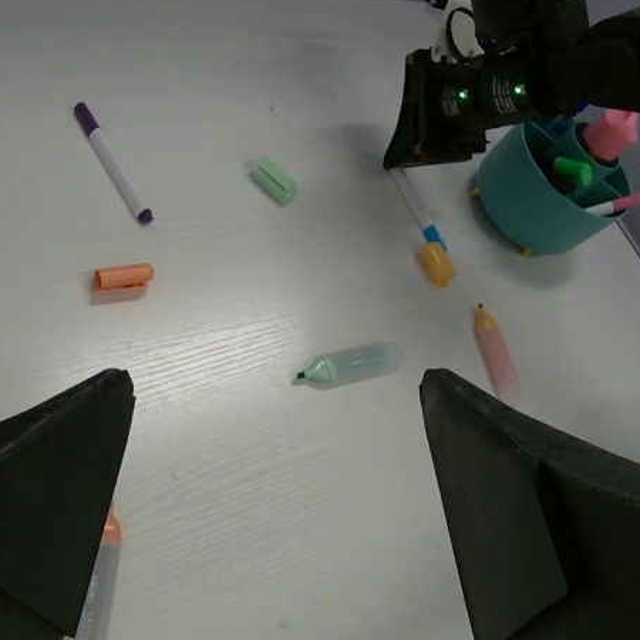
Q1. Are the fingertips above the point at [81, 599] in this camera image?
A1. Yes.

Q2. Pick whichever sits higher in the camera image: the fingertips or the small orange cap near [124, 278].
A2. The small orange cap near [124, 278].

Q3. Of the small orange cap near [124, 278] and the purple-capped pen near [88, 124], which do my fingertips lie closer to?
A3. The small orange cap.

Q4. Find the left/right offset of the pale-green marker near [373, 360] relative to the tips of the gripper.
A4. 2.8 inches to the right.

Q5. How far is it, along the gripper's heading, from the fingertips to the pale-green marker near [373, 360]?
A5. 7.3 inches.

